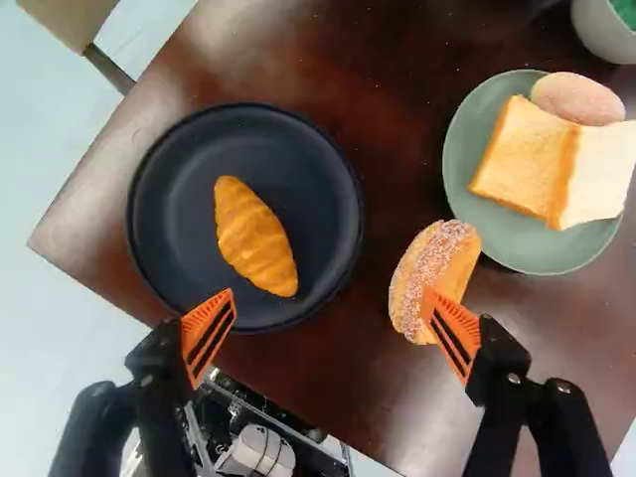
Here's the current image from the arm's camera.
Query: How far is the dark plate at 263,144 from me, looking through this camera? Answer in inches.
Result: 11
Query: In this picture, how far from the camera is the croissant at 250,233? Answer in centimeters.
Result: 23
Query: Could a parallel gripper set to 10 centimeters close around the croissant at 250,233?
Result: Yes
